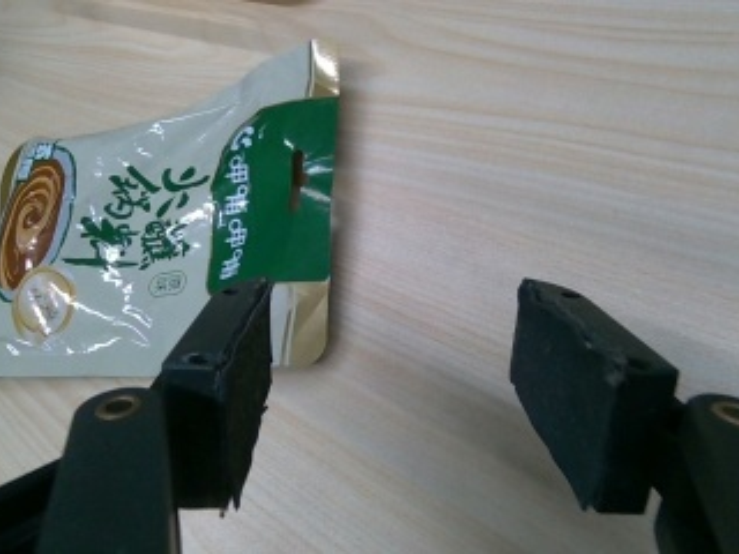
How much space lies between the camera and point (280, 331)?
6.08 inches

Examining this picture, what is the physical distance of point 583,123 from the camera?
16.3cm

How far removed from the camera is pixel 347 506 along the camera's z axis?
0.14m

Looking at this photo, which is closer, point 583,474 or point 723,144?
point 583,474

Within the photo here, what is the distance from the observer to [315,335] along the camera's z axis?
6.06 inches

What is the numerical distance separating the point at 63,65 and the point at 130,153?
0.433 feet

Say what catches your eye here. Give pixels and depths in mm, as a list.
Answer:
- wooden table (594, 139): 159 mm

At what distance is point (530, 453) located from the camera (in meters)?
0.13

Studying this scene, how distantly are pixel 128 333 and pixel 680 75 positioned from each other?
20.2cm

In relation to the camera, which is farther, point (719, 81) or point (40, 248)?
point (40, 248)

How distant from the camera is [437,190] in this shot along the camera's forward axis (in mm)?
169

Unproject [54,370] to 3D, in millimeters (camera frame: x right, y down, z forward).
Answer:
(-118, 35, 180)

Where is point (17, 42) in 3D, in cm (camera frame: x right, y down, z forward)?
(-23.1, -15.4, 31.4)

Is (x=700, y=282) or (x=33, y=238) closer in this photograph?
(x=700, y=282)

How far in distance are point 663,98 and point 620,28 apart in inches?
1.31

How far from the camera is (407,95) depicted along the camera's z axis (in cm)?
19.0

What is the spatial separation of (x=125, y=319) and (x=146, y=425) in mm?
132

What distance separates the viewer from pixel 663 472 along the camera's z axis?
0.234 feet
